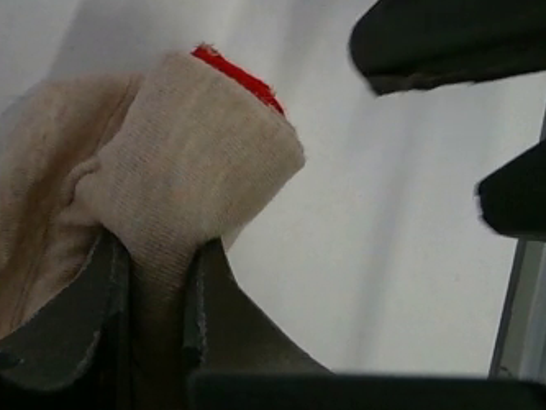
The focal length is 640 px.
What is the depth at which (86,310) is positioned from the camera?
9.3 centimetres

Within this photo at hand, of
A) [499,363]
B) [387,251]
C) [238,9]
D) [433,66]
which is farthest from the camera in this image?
[499,363]

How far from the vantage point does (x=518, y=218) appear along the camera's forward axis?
0.140 meters

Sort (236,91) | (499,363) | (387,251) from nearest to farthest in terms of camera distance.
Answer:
(236,91) < (387,251) < (499,363)

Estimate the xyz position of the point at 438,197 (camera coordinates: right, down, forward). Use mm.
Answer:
(58, -3, 236)

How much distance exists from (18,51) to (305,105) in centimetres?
8.8

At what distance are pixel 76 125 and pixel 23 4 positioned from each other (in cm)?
3.3

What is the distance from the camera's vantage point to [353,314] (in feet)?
0.696

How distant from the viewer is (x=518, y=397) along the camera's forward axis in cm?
3.6

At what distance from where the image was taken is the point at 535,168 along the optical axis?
5.62 inches

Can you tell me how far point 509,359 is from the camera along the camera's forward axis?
260 millimetres

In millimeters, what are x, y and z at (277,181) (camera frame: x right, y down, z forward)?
(1, -5, 139)

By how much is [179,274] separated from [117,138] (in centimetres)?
3.4

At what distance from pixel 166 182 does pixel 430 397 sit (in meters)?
0.097

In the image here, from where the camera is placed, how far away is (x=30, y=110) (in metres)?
0.143

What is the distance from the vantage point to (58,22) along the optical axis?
152 millimetres

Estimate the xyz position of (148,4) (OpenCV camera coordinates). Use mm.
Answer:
(-33, -54, 167)

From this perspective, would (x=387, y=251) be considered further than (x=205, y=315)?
Yes

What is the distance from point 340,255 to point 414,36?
0.115 m

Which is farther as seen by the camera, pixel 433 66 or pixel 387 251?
pixel 387 251

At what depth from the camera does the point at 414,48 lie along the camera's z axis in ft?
0.330

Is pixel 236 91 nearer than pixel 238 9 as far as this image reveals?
Yes

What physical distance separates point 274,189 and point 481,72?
55 millimetres
